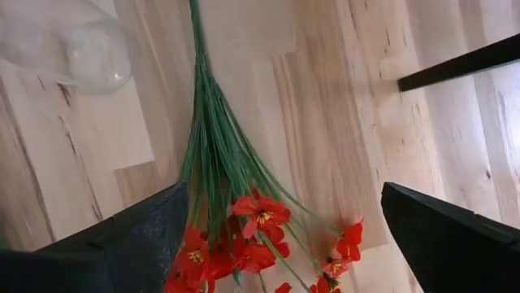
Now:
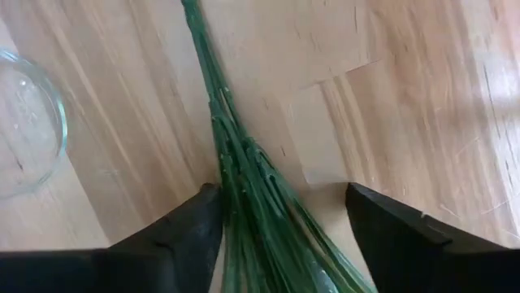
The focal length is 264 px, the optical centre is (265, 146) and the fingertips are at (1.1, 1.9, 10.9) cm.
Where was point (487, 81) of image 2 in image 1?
[353, 70]
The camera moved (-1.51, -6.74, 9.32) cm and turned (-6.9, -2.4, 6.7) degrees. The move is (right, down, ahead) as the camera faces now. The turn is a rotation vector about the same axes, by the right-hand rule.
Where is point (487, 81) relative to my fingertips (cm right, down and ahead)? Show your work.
Same point in image 1: (353, 70)
Lens distortion: small
With the camera's turn undone = (353, 70) rotated by (6.9, 2.4, -6.7) degrees = (358, 22)
Disparity in x = 358 - 487 = -129 px
Pixels from centre = 358 - 265 = 93 px
Depth = (focal length * move right - pixels from centre * move ahead) / disparity = (264 * (-1.51) - 93 * 9.32) / (-129) = (-398.64 - 866.76) / (-129) = -1265.4 / (-129) = 9.8 cm
Right of the camera = (x - centre x) * depth / focal length = (487 - 265) * 9.8 / 264 = 8.2 cm
Down from the camera = (y - centre y) * depth / focal length = (81 - 146) * 9.8 / 264 = -2.4 cm
Offset = (right, down, depth) - fingertips = (8.2, -2.4, 9.8) - (1.1, 1.9, 10.9) = (7.1, -4.3, -1.1) cm
Is that point where the fingertips would close? no
